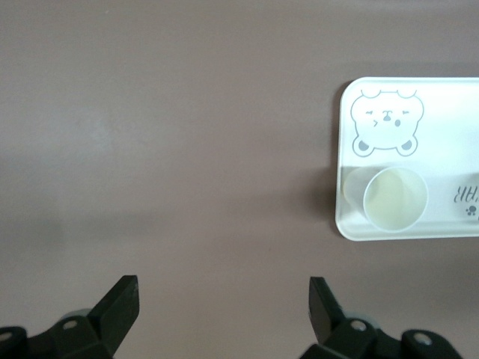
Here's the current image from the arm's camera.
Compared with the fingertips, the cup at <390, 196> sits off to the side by 0.218 m right.
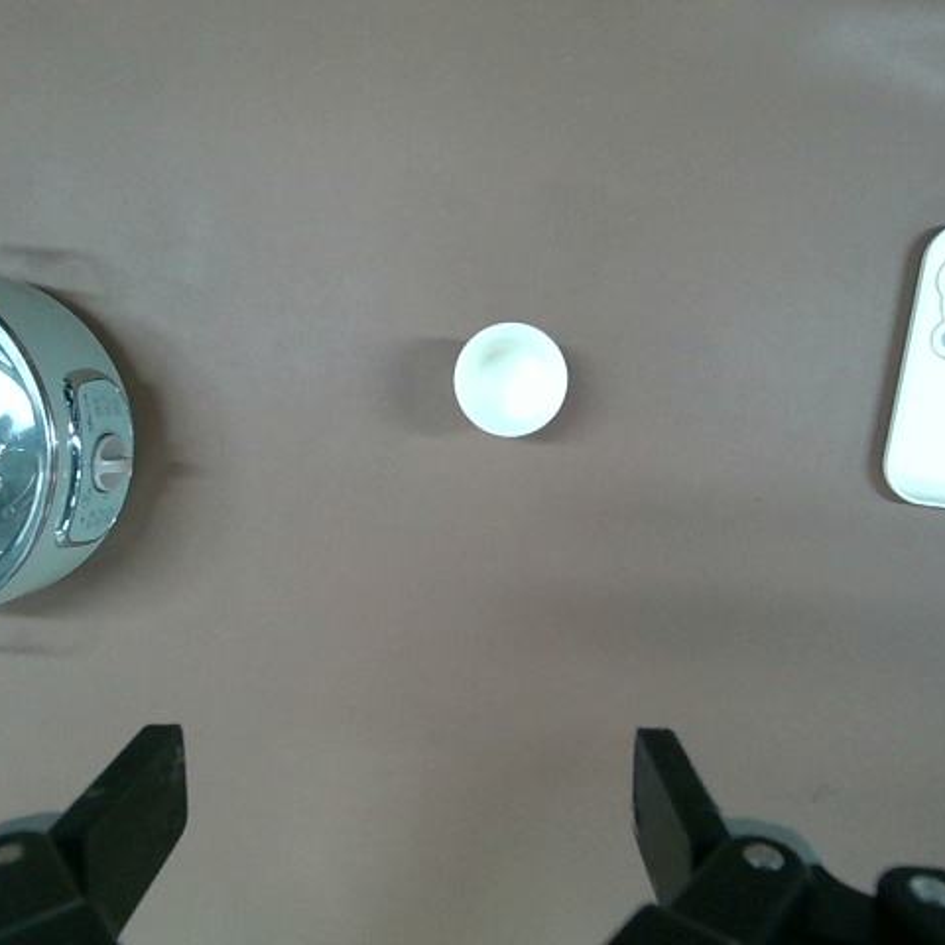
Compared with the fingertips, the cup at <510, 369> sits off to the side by 0.048 m right.
